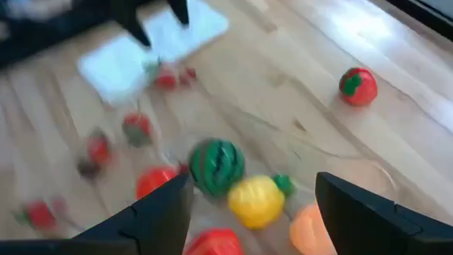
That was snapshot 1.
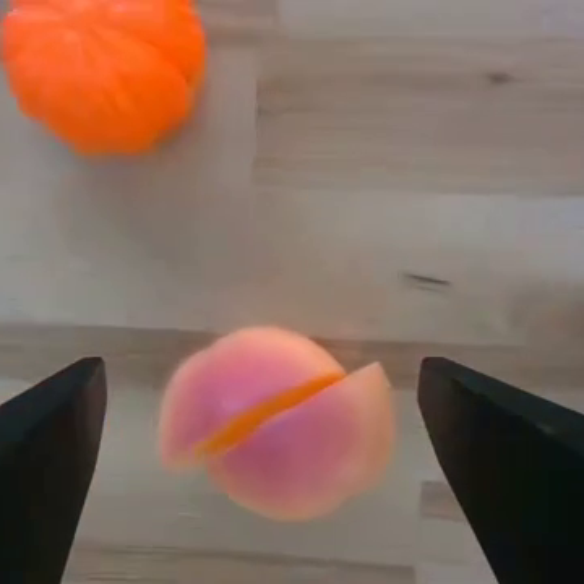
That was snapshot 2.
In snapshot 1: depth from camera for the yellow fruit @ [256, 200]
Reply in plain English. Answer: 25.2 centimeters from the camera.
